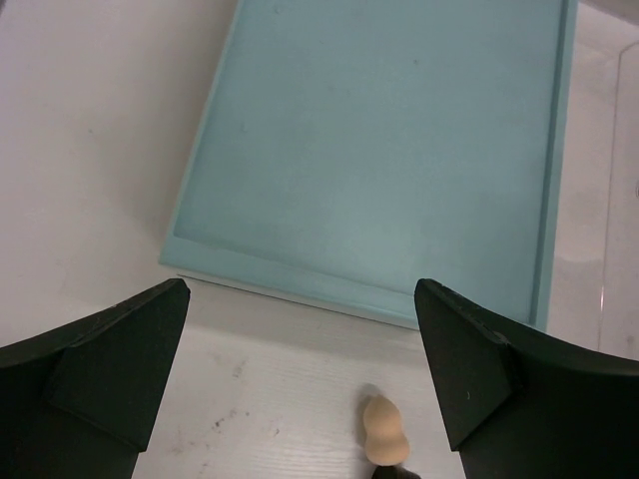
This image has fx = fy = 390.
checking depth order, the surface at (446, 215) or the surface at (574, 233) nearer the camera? the surface at (446, 215)
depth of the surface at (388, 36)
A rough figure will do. approximately 248 millimetres
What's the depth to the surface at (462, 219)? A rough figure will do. approximately 241 millimetres
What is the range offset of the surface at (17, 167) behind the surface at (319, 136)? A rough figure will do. approximately 106 millimetres
